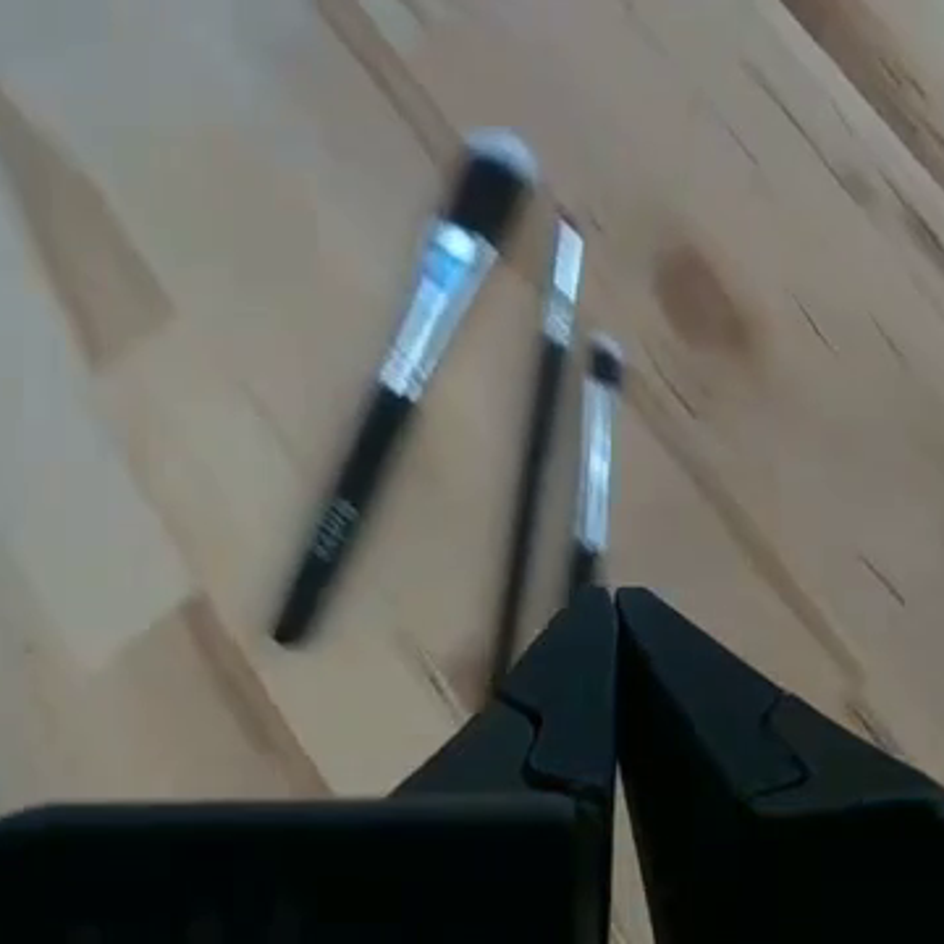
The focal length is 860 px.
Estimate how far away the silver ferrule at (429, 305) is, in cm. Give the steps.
Actual size ≈ 4.6 cm
Endpoints: (386, 384), (470, 232)
Apparent size = √((470 - 386)² + (384 - 232)²) = 174 px
Depth = focal length × actual size / apparent size = 860 × 4.6 / 174 = 22.7 cm
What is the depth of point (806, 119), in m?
0.219
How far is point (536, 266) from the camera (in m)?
0.228
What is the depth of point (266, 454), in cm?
23.6
